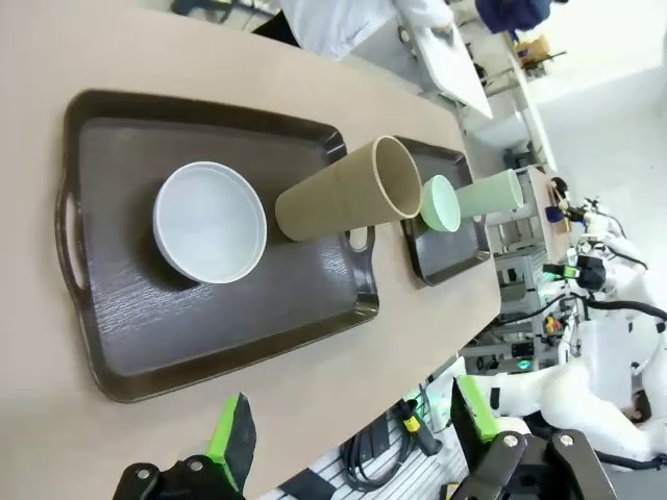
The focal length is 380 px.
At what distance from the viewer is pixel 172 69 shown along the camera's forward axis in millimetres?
395

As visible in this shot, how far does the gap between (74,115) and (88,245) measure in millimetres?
127

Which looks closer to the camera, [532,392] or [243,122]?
[243,122]

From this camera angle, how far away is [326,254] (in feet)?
1.920

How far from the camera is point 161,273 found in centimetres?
35.0

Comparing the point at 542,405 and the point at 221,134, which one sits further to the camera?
the point at 542,405

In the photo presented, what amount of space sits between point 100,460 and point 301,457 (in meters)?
0.279

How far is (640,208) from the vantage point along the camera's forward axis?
277.0 centimetres

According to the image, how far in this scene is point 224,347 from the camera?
396mm

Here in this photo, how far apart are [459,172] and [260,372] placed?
76.6 cm

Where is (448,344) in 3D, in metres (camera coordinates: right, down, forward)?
(0.287, 0.205, 0.852)

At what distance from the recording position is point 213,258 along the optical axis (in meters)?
0.375

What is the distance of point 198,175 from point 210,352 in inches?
7.43

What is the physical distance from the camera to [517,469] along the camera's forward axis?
0.256ft

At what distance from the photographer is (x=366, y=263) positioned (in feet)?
1.990

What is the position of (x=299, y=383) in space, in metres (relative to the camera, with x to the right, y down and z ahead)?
(-0.038, 0.169, 0.489)

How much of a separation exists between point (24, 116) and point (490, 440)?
0.396 m

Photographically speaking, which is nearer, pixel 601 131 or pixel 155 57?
pixel 155 57

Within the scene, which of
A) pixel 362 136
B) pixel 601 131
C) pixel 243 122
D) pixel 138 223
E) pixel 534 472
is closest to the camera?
pixel 534 472

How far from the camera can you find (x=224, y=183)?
40.0 centimetres

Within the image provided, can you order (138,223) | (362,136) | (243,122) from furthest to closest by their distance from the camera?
(362,136)
(243,122)
(138,223)

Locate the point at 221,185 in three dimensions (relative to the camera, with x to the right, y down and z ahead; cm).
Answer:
(-11.6, -7.9, 39.7)

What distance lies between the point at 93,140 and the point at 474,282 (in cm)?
94.8
